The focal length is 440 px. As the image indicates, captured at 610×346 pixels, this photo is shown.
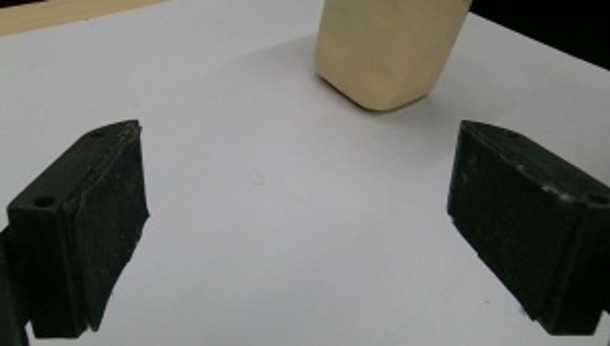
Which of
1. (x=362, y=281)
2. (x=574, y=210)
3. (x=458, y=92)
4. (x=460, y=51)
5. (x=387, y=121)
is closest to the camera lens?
(x=574, y=210)

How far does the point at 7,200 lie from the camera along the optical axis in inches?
8.96

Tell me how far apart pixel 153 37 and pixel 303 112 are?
161 mm

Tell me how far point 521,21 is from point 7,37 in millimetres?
763

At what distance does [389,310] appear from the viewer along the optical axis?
0.222m

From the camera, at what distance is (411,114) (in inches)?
13.83

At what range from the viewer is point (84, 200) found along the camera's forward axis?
71mm

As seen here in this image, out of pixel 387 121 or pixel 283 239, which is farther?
pixel 387 121

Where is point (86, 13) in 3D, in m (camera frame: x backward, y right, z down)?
(-0.436, -0.229, -0.167)

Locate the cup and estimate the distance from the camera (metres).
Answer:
(393, 17), 0.288 metres

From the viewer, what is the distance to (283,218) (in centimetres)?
25.3

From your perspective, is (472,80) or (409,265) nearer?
(409,265)

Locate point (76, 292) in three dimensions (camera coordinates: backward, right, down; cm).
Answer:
(-7.1, -3.8, 2.0)

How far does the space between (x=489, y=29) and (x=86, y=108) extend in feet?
1.419

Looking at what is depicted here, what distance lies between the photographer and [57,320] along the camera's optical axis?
0.237 feet

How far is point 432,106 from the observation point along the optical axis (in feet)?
1.200

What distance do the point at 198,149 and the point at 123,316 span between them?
0.119m

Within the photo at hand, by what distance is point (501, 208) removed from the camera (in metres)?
0.094
